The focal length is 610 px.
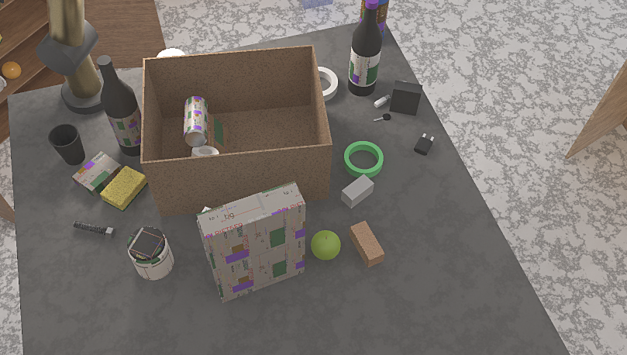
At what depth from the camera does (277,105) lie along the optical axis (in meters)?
1.611

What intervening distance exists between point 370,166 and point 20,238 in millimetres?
840

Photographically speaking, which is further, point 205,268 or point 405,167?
point 405,167

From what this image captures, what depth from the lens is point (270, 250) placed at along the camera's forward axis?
121.0 cm

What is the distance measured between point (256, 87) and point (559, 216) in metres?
1.601

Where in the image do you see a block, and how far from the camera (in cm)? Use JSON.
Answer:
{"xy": [357, 191], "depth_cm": 143.7}

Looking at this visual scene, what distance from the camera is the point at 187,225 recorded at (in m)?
1.421

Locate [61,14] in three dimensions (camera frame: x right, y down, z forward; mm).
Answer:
(-550, -356, 1328)

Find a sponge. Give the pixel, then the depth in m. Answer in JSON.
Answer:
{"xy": [124, 188], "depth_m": 1.436}

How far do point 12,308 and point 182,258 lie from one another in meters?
1.268

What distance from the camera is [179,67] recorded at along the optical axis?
1.448 meters

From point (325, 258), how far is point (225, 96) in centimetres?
50.6

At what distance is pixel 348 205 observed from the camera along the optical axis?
1.457m

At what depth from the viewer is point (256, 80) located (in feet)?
4.983

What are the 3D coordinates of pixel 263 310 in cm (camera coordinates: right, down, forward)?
(-10.9, 28.7, 131.1)

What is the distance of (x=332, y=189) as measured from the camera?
58.45 inches

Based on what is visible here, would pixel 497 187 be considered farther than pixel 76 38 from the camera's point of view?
Yes

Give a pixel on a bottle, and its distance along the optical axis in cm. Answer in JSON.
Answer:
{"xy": [120, 108], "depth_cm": 137.6}

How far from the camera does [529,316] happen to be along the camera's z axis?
1314mm
